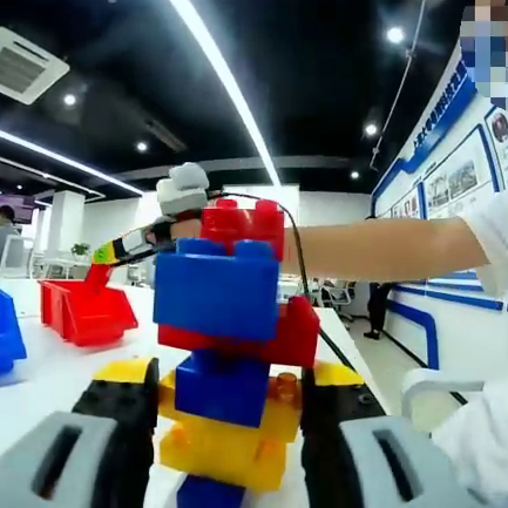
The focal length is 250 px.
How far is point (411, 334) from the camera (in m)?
2.002
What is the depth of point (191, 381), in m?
0.084
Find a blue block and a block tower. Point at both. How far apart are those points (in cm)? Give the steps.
Blue block: at (210, 292), depth ≈ 7.6 cm
Block tower: at (234, 412), depth ≈ 7.9 cm
Offset across the image ≈ 4.9 cm
Depth offset = 7.9 - 7.6 = 0.3 cm
Total distance = √(offset across the image² + depth offset²) = √(4.9² + 0.3²) = 4.9 cm
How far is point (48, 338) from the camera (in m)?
0.292
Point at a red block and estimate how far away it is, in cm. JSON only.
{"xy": [291, 347], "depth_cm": 9.1}
